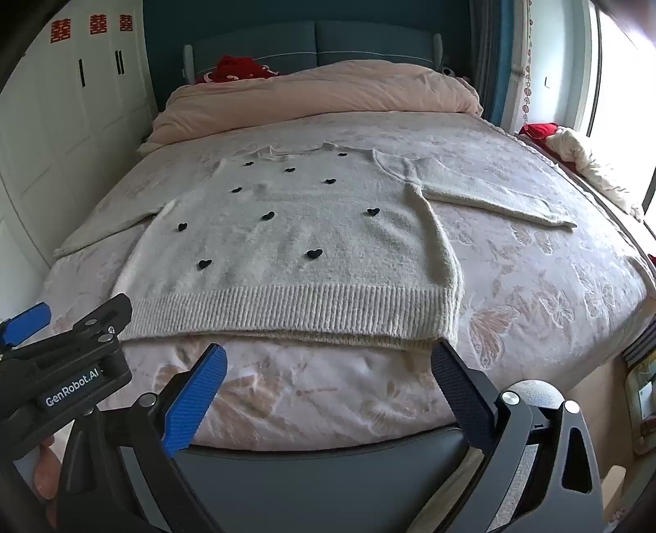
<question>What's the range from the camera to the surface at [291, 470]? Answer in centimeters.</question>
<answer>17.1 cm</answer>
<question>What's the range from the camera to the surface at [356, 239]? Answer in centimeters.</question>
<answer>35.6 cm</answer>
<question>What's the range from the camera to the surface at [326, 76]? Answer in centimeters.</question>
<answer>91.3 cm</answer>
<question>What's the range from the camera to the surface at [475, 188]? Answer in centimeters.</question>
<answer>46.7 cm</answer>
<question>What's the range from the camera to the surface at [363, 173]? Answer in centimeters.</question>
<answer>50.5 cm</answer>
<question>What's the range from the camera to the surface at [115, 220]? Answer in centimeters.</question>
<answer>46.4 cm</answer>
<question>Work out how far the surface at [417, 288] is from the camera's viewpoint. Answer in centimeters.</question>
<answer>29.0 cm</answer>
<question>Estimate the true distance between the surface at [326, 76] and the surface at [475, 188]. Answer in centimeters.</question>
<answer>92.7 cm</answer>
